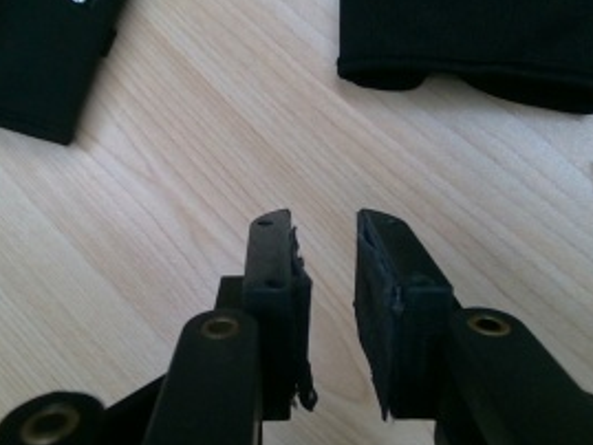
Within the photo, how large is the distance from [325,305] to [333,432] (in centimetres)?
4.3

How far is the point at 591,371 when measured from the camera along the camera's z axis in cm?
15.5

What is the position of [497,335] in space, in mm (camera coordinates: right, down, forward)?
(28, 16, 68)

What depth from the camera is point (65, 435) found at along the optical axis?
2.09 inches

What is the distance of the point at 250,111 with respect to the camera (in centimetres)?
16.7

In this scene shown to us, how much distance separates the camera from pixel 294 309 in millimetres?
78

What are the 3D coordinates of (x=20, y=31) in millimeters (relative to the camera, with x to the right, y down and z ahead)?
(-96, -67, 163)

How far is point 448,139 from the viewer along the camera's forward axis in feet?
0.525

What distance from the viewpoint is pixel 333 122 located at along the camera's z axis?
0.538 ft

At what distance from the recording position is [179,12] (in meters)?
0.171

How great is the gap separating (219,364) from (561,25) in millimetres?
148

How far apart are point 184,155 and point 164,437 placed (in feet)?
0.425

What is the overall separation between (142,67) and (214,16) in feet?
0.105

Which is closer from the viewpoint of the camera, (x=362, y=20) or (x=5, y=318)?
(x=362, y=20)

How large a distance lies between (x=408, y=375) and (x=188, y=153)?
0.391ft

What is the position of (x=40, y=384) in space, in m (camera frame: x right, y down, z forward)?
(-0.093, 0.059, 0.172)

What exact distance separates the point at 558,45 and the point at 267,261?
0.404 feet

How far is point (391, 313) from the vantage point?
0.241ft

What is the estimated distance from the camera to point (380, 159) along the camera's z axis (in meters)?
0.162
